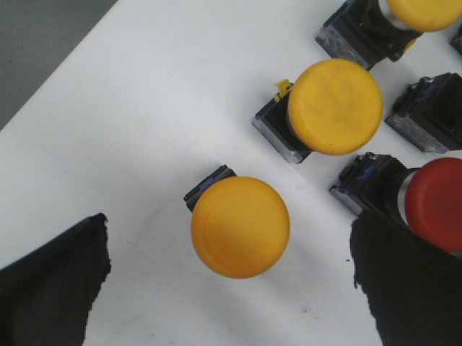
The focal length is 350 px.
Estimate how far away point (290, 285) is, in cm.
21.1
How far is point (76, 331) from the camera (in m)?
0.083
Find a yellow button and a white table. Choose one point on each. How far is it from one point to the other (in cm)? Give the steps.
Yellow button: pixel (240, 226), depth ≈ 13.3 cm
White table: pixel (144, 130), depth ≈ 20.3 cm
Gap in the image plane ≈ 6.8 cm
Depth gap = 20.3 − 13.3 = 7.0 cm
Total distance = √(gap in the image plane² + depth gap²) = √(6.8² + 7.0²) = 9.8 cm
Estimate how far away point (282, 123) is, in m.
0.182
